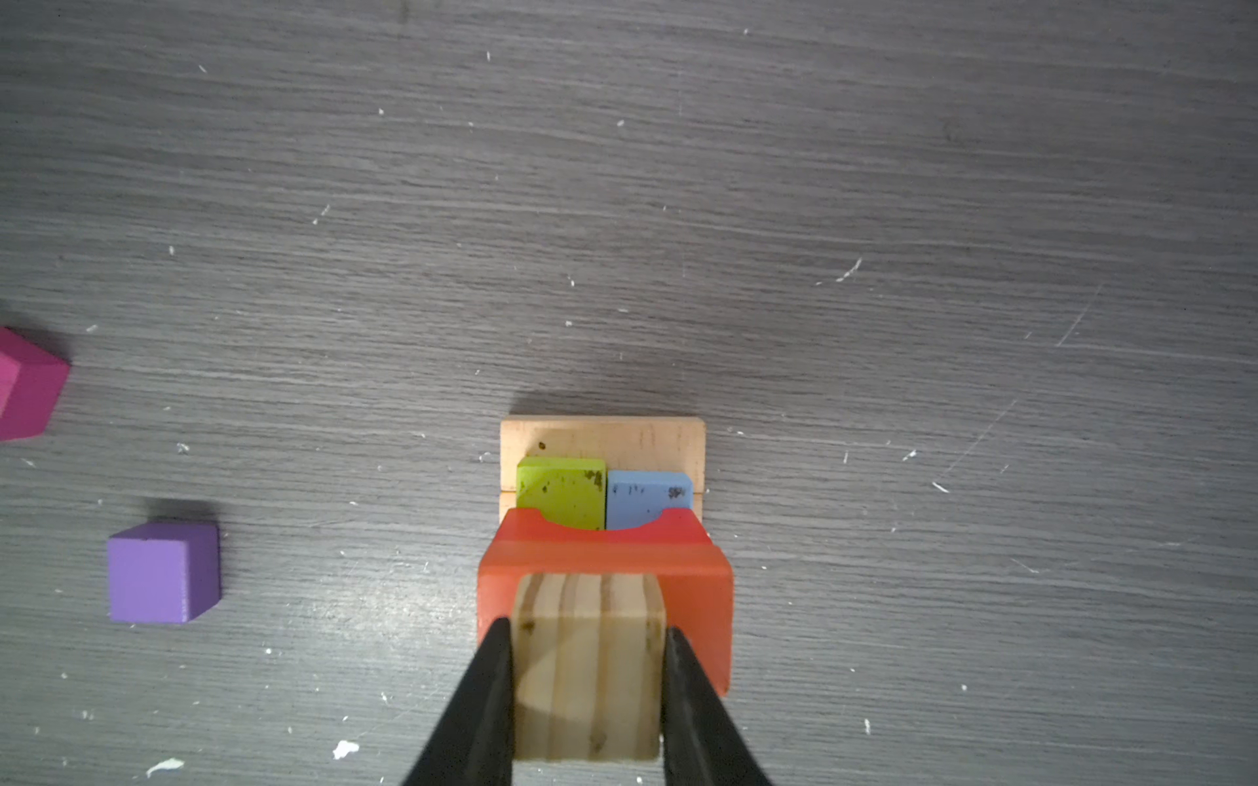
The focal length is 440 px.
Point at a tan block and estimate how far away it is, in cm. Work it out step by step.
Location: (587, 680)
Edge pixels: (514, 667), (662, 667)
Size in pixels = 662 - 514 = 148 px
Real size ~ 2.7 cm
Depth = focal length * real size / size in pixels = 440 * 2.7 / 148 = 8.0 cm
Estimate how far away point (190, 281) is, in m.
0.168
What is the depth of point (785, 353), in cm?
16.9
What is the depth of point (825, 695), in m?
0.181
